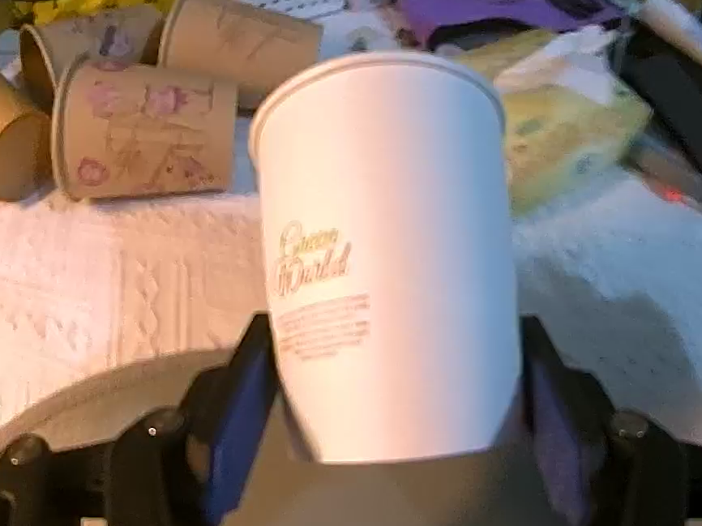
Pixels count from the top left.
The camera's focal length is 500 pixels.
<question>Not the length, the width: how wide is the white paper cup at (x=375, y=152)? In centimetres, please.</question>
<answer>5.4 centimetres</answer>
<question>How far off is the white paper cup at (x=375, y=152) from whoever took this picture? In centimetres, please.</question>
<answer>10.2 centimetres</answer>
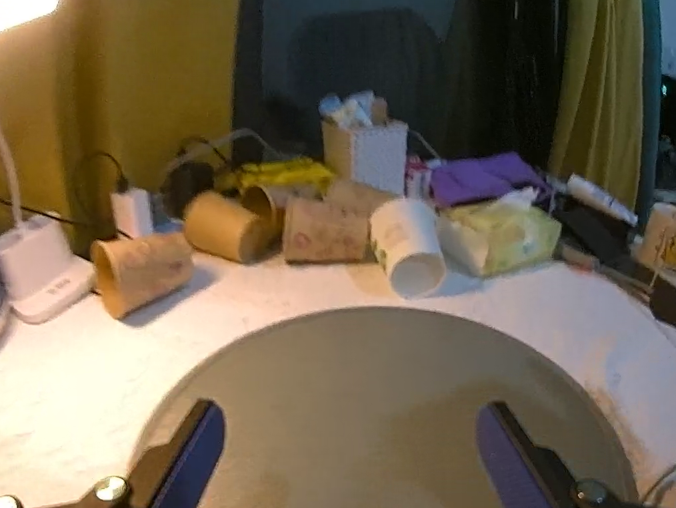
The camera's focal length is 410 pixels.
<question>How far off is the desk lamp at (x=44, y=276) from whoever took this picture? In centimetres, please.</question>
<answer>35.1 centimetres</answer>
